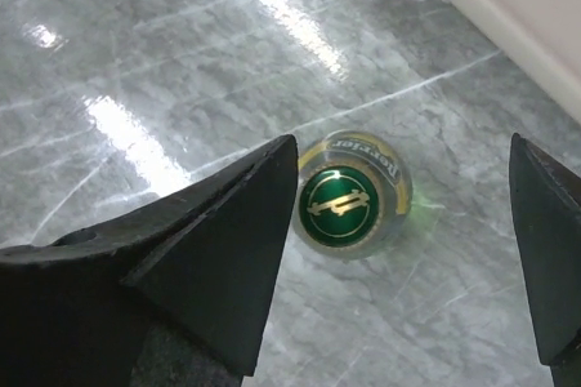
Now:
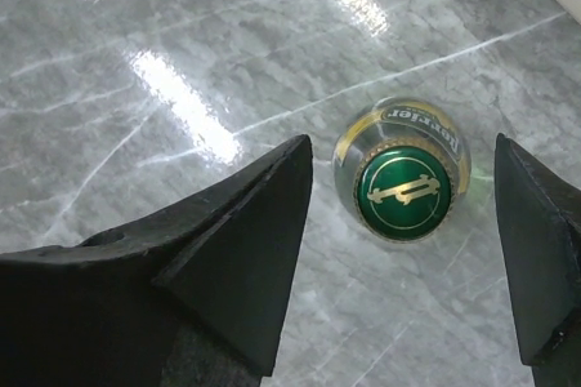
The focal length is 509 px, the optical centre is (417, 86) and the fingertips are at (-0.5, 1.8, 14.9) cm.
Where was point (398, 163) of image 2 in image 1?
[333, 180]
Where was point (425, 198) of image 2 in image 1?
[357, 208]
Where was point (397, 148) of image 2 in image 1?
[333, 168]
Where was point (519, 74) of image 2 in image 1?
[461, 108]
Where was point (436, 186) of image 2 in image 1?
[365, 199]
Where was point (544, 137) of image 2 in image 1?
[484, 166]
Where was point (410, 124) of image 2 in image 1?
[352, 152]
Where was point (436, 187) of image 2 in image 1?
[365, 200]
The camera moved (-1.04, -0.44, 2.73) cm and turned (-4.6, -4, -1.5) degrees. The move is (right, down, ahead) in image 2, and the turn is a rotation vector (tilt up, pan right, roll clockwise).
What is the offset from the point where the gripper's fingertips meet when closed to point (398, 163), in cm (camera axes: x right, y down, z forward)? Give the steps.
In image 1: (333, 180)
Lens distortion: small
With the camera's turn undone = (333, 180) rotated by (4.6, 4, 1.5) degrees = (368, 136)
Disparity in x = 368 − 398 = -30 px
Pixels from centre = 368 − 417 = -49 px
Depth = (focal length × move right − pixels from centre × move ahead) / disparity = (509 × (-1.04) − (-49) × 2.73) / (-30) = (-529.36 − (-133.77)) / (-30) = -395.59 / (-30) = 13.2 cm
Right of the camera = (x − centre x) × depth / focal length = (398 − 417) × 13.2 / 509 = -0.5 cm
Down from the camera = (y − centre y) × depth / focal length = (163 − 86) × 13.2 / 509 = 2.0 cm
From the fingertips = (right, down, depth) − fingertips = (-0.5, 2.0, 13.2) − (-0.5, 1.8, 14.9) = (0.0, 0.2, -1.7) cm
Would closing now pinch that exact spot? maybe
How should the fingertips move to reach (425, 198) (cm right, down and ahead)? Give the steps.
In image 1: (357, 208)
Lens distortion: small
With the camera's turn undone = (357, 208) rotated by (4.6, 4, 1.5) degrees = (391, 164)
Disparity in x = 391 − 425 = -34 px
Pixels from centre = 391 − 417 = -26 px
Depth = (focal length × move right − pixels from centre × move ahead) / disparity = (509 × (-1.04) − (-26) × 2.73) / (-34) = (-529.36 − (-70.98)) / (-34) = -458.38 / (-34) = 13.5 cm
Right of the camera = (x − centre x) × depth / focal length = (425 − 417) × 13.5 / 509 = 0.2 cm
Down from the camera = (y − centre y) × depth / focal length = (198 − 86) × 13.5 / 509 = 3.0 cm
From the fingertips = (right, down, depth) − fingertips = (0.2, 3.0, 13.5) − (-0.5, 1.8, 14.9) = (0.7, 1.2, -1.4) cm
Would closing now pinch that exact spot? yes
